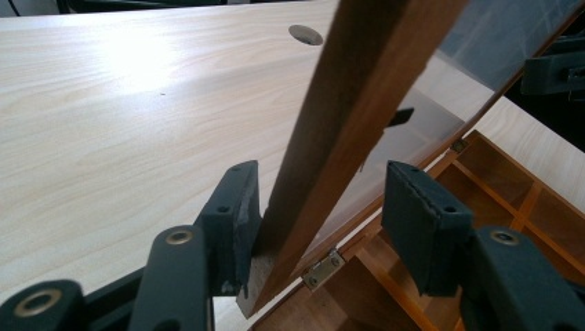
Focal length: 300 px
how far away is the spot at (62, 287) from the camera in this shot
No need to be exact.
55 mm
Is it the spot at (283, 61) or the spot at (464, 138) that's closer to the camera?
the spot at (464, 138)
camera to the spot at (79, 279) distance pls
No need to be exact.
155 mm
